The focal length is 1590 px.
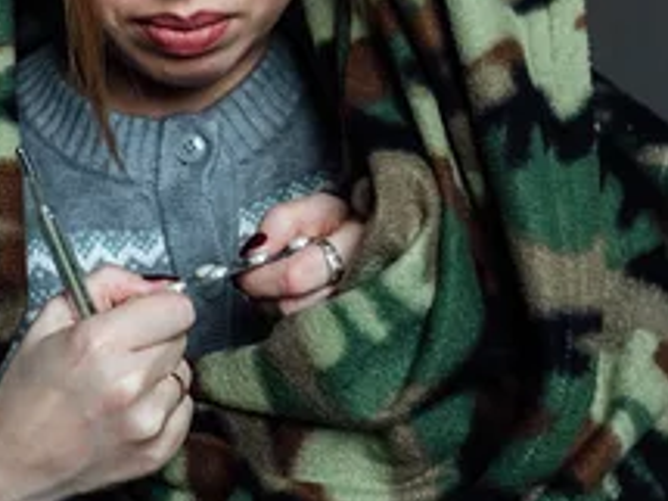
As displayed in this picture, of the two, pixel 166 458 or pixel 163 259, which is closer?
pixel 166 458

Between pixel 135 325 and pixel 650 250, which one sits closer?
pixel 135 325

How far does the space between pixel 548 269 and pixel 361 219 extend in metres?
0.12

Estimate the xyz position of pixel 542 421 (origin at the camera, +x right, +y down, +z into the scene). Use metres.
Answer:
(0.11, 0.09, 0.89)

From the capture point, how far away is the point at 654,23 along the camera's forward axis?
7.25 ft

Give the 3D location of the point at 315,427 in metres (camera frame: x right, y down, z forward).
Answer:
(-0.01, 0.10, 0.92)

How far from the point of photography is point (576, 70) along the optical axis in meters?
0.97

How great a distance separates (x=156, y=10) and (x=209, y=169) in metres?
0.14

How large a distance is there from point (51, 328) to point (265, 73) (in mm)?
290

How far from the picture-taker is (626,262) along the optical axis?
0.99 metres

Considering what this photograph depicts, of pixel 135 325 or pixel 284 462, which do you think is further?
pixel 284 462

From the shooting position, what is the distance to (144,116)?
104 cm

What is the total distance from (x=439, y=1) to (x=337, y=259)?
17 cm

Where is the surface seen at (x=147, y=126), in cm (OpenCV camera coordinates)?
(-12, -8, 103)

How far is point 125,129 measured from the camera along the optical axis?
104cm

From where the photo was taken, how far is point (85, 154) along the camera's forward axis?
103cm

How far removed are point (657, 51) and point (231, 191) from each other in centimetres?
131

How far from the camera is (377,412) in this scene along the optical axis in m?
0.89

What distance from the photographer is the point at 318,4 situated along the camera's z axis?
105cm

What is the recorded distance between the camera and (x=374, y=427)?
902mm

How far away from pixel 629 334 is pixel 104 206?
1.09 feet
